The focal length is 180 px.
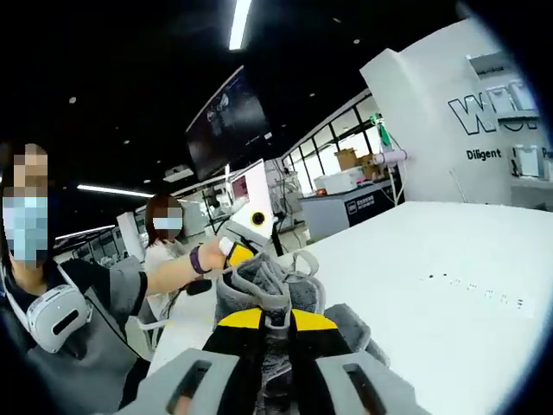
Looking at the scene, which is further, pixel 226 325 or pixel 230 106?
pixel 230 106

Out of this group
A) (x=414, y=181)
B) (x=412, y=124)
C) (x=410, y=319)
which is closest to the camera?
(x=410, y=319)

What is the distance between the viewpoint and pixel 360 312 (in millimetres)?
267

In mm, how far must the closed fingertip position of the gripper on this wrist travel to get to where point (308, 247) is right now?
558

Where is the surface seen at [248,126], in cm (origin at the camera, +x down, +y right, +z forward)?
(-35.4, -10.6, 59.5)

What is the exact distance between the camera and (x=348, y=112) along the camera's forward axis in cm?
327.7

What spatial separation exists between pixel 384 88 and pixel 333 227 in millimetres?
2132

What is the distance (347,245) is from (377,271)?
212 mm

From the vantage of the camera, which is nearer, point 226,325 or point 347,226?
point 226,325

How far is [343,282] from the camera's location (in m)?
0.381

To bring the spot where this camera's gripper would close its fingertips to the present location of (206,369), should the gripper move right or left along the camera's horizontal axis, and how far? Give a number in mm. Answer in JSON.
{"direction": "left", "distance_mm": 39}

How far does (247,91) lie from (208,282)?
0.711 meters

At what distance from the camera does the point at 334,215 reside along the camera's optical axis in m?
2.248

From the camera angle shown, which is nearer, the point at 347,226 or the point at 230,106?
the point at 230,106

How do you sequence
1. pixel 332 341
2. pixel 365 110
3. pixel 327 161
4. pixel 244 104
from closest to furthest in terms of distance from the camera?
pixel 332 341 < pixel 244 104 < pixel 365 110 < pixel 327 161

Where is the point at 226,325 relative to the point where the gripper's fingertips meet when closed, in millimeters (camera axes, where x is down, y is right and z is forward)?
(-2, -38, -45)

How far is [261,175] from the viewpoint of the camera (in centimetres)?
70.2

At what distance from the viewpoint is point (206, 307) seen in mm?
431

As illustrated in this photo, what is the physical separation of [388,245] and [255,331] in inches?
20.11

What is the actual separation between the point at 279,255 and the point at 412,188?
216.0 cm

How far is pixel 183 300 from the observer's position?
49.8cm

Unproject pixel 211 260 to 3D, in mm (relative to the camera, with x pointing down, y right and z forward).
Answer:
(75, -134, 349)

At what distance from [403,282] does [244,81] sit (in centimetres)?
78.3

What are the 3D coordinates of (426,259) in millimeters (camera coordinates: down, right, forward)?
(85, 350, 318)

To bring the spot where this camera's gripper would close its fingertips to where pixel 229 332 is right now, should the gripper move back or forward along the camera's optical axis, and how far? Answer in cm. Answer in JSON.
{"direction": "back", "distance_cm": 5.0}

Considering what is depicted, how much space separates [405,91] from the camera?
4.576 ft

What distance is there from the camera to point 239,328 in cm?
8.1
